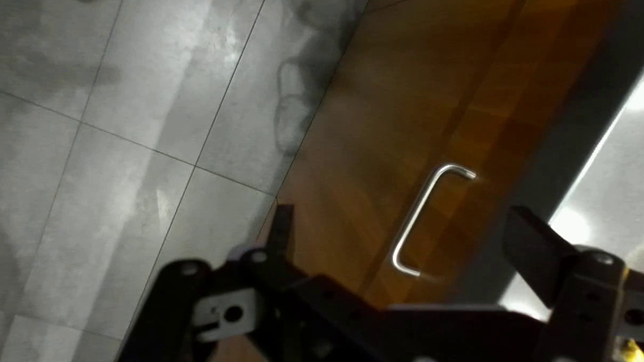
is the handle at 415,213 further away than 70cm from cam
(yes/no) no
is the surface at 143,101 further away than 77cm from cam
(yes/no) yes
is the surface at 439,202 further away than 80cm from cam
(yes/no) no
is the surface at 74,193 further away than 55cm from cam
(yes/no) yes
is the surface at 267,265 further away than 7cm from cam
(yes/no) yes
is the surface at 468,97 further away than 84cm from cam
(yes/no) no
